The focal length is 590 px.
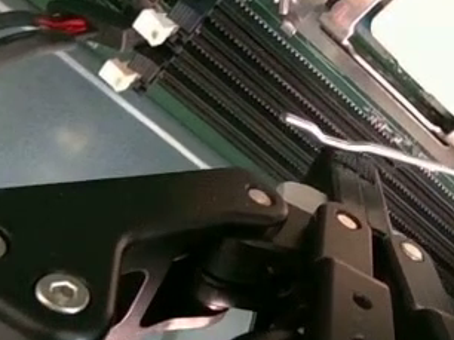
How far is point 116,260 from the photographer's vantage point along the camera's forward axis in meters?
0.083

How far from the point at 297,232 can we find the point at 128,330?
0.124 feet

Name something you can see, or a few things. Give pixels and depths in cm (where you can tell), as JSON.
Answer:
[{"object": "thin silver wire locking lever", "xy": [382, 150]}, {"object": "silver frame cover", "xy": [396, 83], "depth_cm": 16.0}]

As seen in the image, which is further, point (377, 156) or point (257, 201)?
point (377, 156)

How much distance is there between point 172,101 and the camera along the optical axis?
0.623 ft

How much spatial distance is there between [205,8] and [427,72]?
0.059m

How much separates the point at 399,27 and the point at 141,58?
6.8cm

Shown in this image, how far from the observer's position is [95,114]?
185 millimetres

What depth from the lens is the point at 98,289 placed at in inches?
3.04

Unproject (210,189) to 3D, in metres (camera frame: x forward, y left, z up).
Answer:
(0.110, 0.003, -0.004)

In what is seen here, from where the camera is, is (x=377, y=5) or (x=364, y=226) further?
(x=377, y=5)

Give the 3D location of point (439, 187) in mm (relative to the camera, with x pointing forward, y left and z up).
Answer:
(179, -67, -5)

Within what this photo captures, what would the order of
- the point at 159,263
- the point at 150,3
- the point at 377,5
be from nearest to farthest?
1. the point at 159,263
2. the point at 377,5
3. the point at 150,3

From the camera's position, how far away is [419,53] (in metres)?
0.148

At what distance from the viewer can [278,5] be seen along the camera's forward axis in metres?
0.160

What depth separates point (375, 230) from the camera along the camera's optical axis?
123mm

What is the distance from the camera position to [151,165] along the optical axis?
18.9 cm
